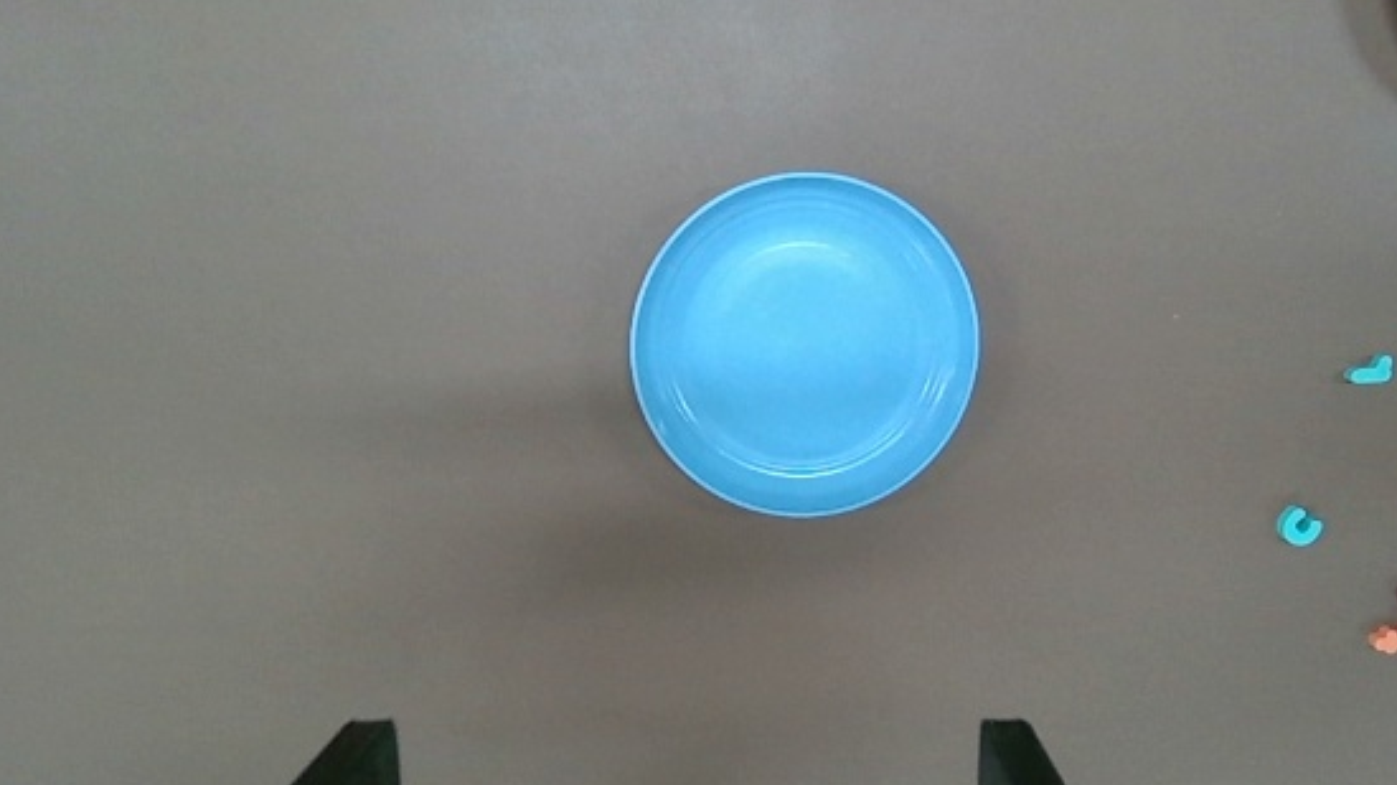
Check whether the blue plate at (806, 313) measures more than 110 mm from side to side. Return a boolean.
True
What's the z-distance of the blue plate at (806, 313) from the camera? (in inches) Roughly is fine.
Around 22 in
